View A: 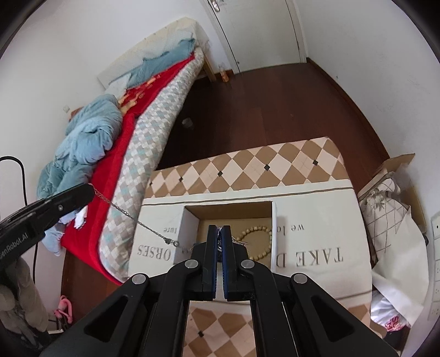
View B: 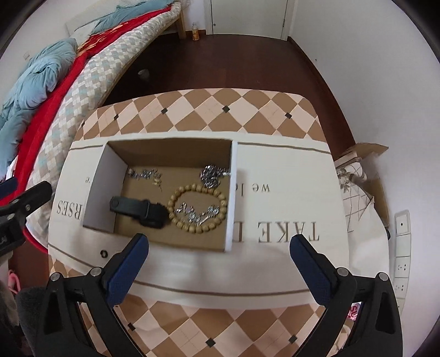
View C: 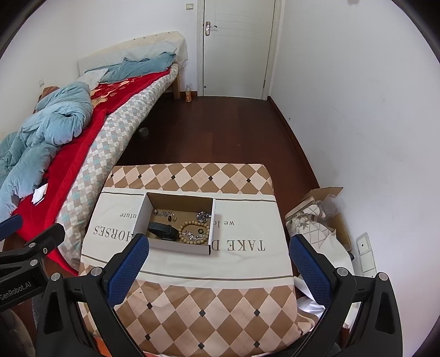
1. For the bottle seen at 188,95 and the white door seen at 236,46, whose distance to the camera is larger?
the bottle
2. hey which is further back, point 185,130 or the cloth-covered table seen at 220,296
point 185,130
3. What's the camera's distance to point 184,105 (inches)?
72.5 inches
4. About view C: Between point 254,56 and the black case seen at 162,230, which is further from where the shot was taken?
point 254,56
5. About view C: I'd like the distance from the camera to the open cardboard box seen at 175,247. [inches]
13.9 inches
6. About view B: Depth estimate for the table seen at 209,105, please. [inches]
11.7 inches
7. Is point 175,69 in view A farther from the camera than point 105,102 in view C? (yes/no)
yes
